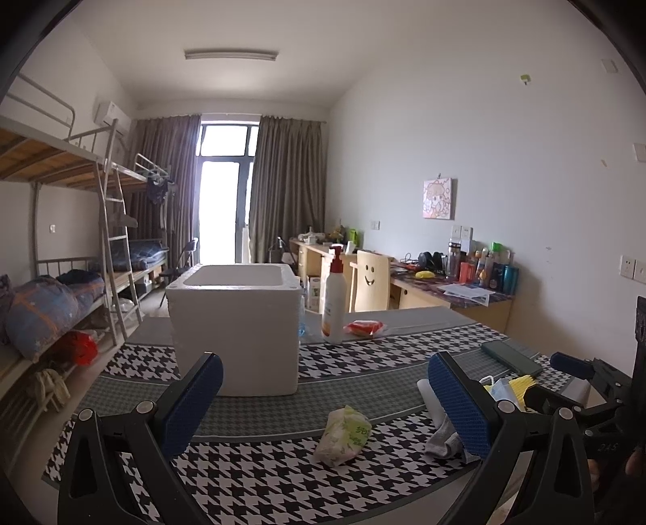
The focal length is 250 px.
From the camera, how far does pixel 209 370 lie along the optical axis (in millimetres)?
89

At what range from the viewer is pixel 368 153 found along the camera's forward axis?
2.495 metres

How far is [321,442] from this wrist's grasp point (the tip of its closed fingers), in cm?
16.9

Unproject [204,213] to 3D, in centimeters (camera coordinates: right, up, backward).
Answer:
(-185.6, 105.0, -344.8)

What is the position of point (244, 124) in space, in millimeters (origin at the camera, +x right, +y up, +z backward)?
(-1293, 2529, -3296)

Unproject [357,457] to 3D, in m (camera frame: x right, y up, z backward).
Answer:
(0.037, -0.193, -0.221)

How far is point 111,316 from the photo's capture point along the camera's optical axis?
4.797 feet

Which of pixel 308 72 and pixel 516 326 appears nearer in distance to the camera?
pixel 516 326

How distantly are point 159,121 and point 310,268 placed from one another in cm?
340.9

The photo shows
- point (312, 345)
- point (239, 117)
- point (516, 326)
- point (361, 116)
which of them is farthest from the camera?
point (239, 117)

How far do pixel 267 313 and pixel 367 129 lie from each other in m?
2.878

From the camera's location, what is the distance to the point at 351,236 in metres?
2.853

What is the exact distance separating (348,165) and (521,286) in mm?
2626

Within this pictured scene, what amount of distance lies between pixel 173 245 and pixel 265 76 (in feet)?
9.036

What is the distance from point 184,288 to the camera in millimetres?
260

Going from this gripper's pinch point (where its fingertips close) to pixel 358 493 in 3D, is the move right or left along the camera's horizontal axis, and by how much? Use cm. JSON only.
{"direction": "right", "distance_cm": 3.3}

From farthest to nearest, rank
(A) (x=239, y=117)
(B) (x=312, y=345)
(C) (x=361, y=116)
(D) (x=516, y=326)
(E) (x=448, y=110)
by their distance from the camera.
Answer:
(A) (x=239, y=117) → (C) (x=361, y=116) → (E) (x=448, y=110) → (D) (x=516, y=326) → (B) (x=312, y=345)

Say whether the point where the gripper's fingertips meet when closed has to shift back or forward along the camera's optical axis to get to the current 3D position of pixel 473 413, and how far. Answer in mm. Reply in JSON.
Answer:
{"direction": "back", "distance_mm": 67}

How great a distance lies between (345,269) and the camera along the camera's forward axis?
2.001 metres

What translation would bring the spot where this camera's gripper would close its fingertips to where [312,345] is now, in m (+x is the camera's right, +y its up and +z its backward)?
(-0.023, -0.093, -0.357)

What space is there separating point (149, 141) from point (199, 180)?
3.804 ft

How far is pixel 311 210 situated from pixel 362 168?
137.0 cm

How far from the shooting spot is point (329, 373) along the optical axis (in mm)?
391

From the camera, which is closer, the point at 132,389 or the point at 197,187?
the point at 132,389

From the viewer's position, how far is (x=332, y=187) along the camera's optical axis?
3.531m

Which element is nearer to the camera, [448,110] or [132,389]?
[132,389]

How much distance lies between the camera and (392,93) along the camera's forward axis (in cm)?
191.6
